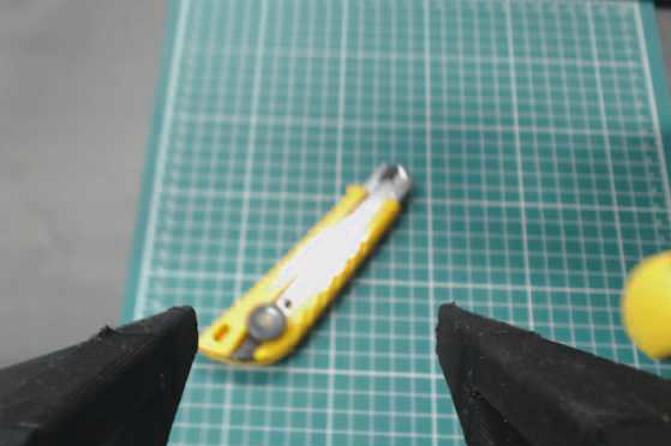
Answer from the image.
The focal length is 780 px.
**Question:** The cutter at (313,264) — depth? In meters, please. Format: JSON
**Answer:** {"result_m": 0.38}

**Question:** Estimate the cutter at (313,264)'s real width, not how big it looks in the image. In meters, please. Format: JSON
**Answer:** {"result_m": 0.03}

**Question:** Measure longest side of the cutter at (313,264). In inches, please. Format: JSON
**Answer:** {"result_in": 5}

